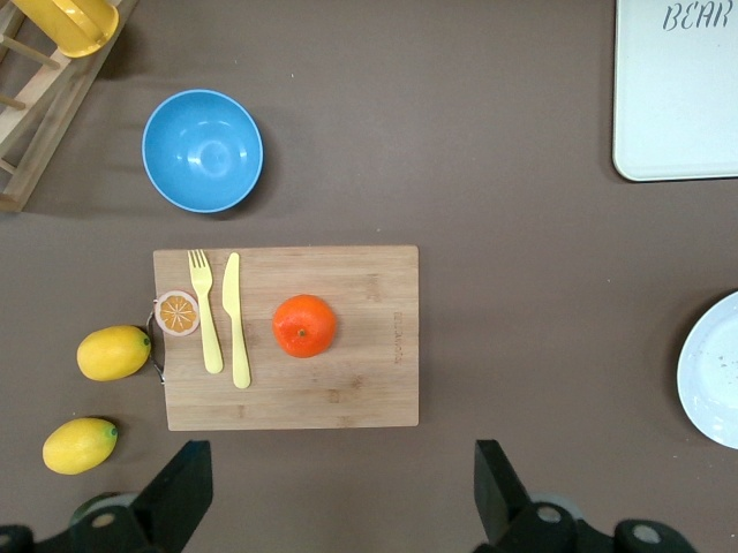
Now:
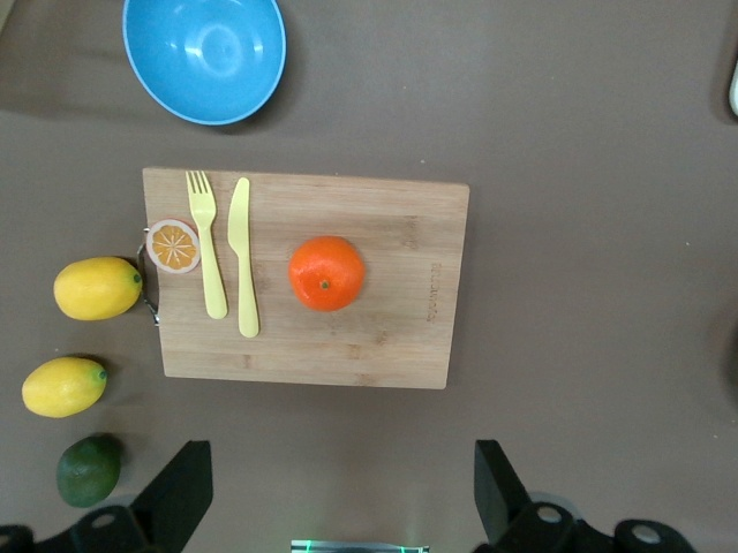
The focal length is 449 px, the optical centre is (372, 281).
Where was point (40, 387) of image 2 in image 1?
[60, 444]
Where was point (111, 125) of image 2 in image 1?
[129, 219]
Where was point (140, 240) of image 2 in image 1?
[149, 310]
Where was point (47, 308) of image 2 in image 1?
[69, 375]
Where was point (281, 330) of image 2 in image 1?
[270, 380]
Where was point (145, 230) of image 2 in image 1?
[154, 301]
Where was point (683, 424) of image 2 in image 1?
[642, 446]
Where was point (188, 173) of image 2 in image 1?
[190, 252]
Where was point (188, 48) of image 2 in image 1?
[190, 159]
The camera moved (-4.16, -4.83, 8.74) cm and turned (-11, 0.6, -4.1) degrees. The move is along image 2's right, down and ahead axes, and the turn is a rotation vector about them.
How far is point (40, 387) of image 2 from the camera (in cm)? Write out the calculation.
In image 1: (60, 444)
Lens distortion: small
Corrected for the turn = (60, 444) rotated by (11, -0.6, 4.1) degrees = (60, 331)
Disparity in y = 331 - 387 = -56 px
Pixels from centre = 331 - 281 = 50 px
Depth = (focal length * move down - pixels from centre * move ahead) / disparity = (449 * (-4.83) - 50 * 8.74) / (-56) = (-2168.67 - 437) / (-56) = -2605.67 / (-56) = 46.5 cm
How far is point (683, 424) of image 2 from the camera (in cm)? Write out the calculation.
In image 1: (642, 446)
Lens distortion: small
Corrected for the turn = (642, 446) rotated by (11, -0.6, 4.1) degrees = (613, 370)
Disparity in x = 613 - 683 = -70 px
Pixels from centre = 613 - 372 = 241 px
Depth = (focal length * move right - pixels from centre * move ahead) / disparity = (449 * (-4.16) - 241 * 8.74) / (-70) = (-1867.84 - 2106.34) / (-70) = -3974.18 / (-70) = 56.8 cm
